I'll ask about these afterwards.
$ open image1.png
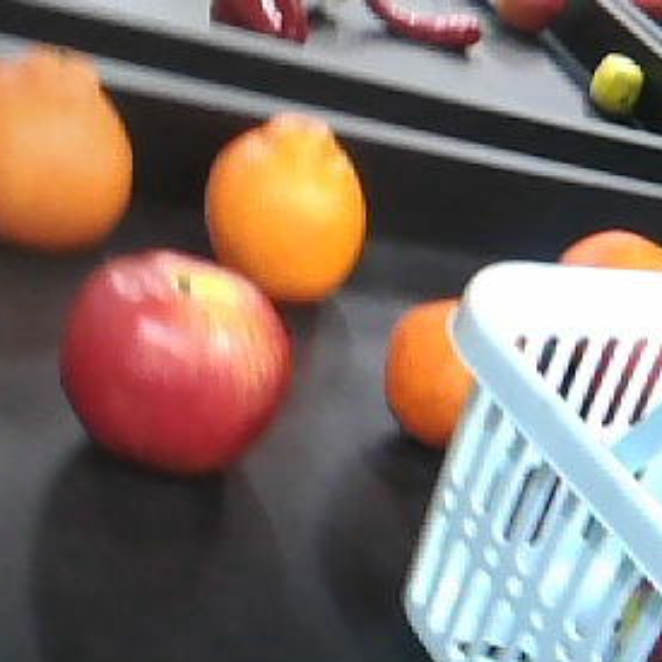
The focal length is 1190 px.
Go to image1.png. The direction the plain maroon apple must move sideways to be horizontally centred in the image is right.
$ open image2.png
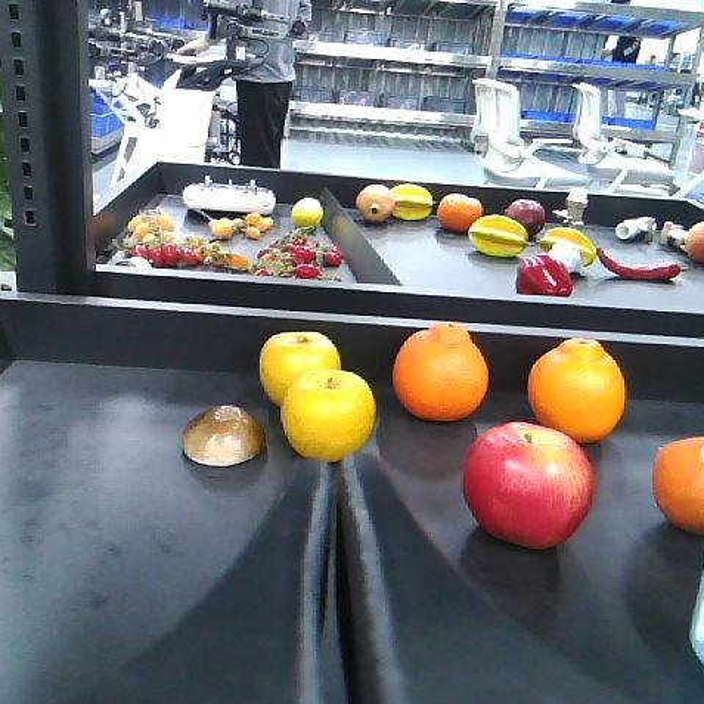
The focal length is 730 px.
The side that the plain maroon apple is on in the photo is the right.
